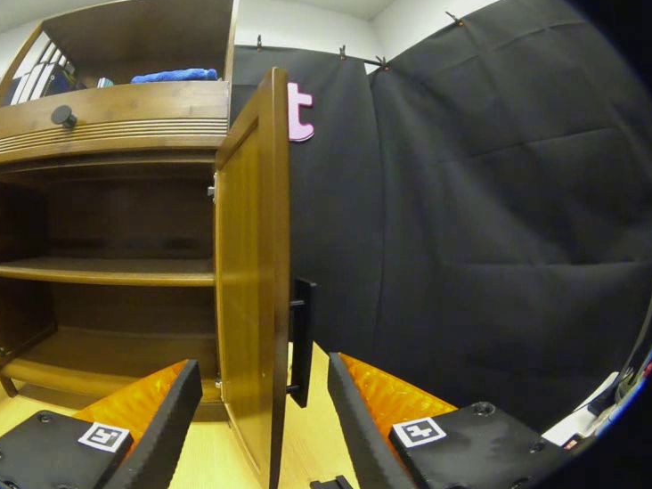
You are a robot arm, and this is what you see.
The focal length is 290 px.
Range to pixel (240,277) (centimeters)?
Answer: Approx. 26.5 centimeters
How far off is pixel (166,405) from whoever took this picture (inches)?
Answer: Approx. 3.2 inches
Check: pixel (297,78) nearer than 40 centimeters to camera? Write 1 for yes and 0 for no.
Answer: 0
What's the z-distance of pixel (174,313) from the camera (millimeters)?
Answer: Approx. 705 millimeters
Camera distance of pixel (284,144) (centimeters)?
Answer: Approx. 17.1 centimeters
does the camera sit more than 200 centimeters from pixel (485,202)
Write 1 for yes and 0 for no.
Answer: 0
